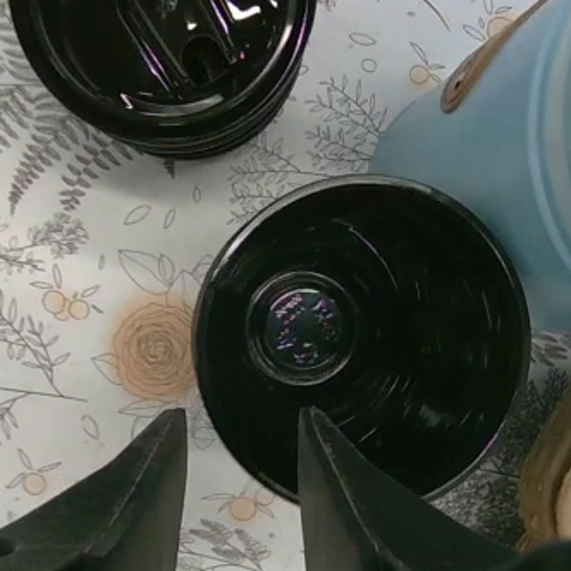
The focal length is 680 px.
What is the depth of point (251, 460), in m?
0.178
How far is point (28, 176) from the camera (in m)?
0.275
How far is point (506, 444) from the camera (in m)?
0.307
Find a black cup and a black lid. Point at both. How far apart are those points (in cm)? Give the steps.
Black cup: at (367, 303), depth ≈ 24.7 cm
Black lid: at (164, 28), depth ≈ 21.1 cm
Gap across the image ≈ 11.0 cm
Depth gap = 24.7 − 21.1 = 3.6 cm
Distance = √(gap across the image² + depth gap²) = √(11.0² + 3.6²) = 11.6 cm
